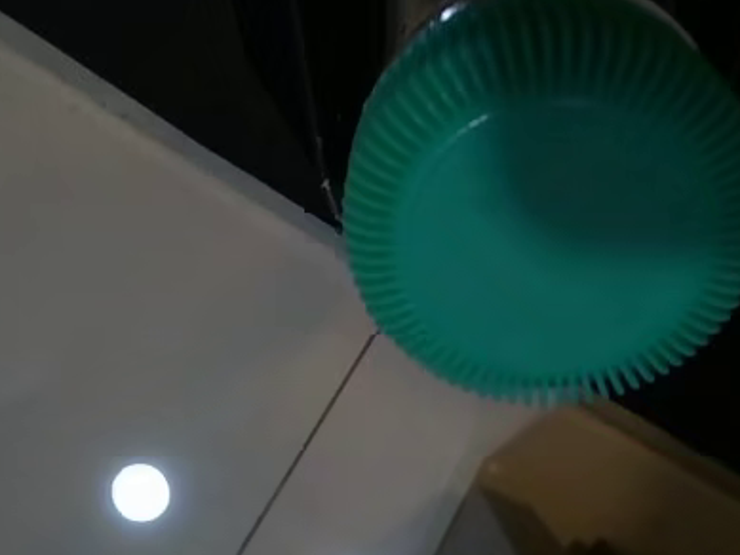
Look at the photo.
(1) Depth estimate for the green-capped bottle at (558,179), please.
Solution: 0.060 m
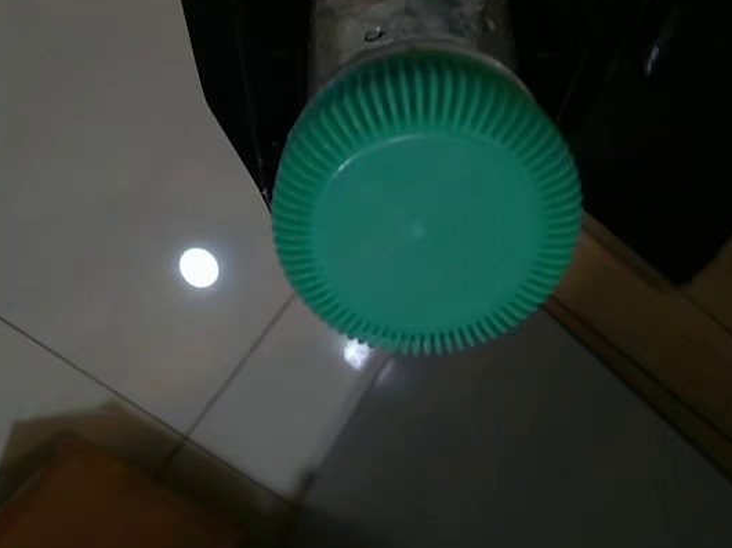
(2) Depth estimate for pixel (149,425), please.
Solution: 0.730 m
